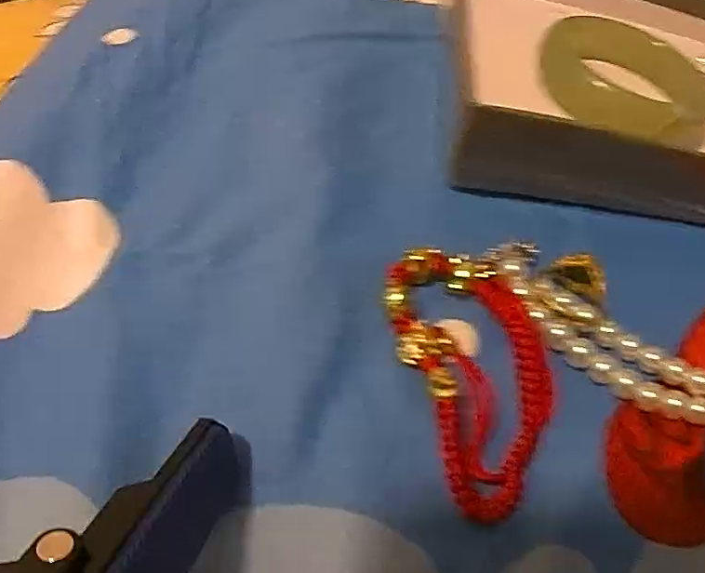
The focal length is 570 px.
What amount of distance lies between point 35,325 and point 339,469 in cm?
8.8

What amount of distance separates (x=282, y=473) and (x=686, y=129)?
0.621 feet

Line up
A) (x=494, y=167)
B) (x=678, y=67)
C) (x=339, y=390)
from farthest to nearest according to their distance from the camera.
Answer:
(x=678, y=67), (x=494, y=167), (x=339, y=390)

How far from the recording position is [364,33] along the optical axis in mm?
232

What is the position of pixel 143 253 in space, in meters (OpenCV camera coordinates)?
(-0.059, -0.009, 0.152)

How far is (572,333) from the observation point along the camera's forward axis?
143mm

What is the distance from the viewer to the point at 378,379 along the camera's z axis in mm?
137

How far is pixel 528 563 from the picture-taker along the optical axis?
11.1 centimetres

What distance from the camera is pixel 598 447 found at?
12.7cm

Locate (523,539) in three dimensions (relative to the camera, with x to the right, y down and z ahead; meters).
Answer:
(0.035, 0.056, 0.114)

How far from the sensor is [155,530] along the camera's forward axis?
8.5 centimetres

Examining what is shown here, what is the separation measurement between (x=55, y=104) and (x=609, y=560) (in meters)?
0.221

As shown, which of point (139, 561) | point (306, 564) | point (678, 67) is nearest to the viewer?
point (139, 561)

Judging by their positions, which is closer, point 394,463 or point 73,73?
point 394,463

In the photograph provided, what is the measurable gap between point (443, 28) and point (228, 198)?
13.9 centimetres

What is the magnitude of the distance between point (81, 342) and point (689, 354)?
167 mm

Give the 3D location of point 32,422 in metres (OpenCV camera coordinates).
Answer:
(-0.079, 0.032, 0.120)

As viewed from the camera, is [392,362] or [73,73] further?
[73,73]

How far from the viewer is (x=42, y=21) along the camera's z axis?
1.833ft

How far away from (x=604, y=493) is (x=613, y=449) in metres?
0.012

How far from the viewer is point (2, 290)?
139 mm

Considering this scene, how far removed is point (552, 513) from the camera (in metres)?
0.118

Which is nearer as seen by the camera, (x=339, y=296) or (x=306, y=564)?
(x=306, y=564)
